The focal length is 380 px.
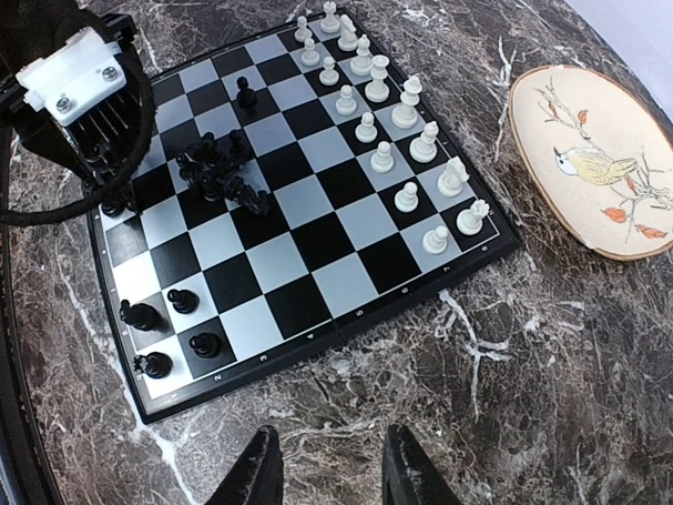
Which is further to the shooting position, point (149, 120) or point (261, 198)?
point (261, 198)

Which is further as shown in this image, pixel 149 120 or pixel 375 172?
pixel 375 172

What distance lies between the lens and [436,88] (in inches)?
12.15

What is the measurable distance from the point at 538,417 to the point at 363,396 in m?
0.126

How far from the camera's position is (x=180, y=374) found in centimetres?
21.7

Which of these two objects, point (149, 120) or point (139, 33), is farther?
point (139, 33)

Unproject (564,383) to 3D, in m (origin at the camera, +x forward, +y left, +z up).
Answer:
(0.229, -0.164, -0.094)

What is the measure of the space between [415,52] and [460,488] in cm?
36.4

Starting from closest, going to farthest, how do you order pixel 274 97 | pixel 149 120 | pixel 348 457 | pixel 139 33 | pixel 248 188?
1. pixel 149 120
2. pixel 348 457
3. pixel 248 188
4. pixel 274 97
5. pixel 139 33

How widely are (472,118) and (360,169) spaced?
121mm

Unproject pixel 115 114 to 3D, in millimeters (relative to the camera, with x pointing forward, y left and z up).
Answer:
(139, 96, 60)

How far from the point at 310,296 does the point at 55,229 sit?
0.233m

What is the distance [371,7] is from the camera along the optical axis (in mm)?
348

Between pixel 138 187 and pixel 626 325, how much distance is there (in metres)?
0.399

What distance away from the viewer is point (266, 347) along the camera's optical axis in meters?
0.223

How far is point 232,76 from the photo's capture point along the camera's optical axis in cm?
29.3

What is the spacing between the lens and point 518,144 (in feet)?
0.851

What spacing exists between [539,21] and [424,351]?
40.1 centimetres

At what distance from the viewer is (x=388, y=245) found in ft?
0.802

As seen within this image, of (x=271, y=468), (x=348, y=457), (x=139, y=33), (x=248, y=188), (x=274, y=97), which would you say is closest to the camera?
(x=271, y=468)

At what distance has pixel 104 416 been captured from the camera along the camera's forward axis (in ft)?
0.723

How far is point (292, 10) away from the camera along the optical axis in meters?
0.345

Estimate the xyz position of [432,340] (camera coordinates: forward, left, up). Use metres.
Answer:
(0.241, -0.064, -0.058)
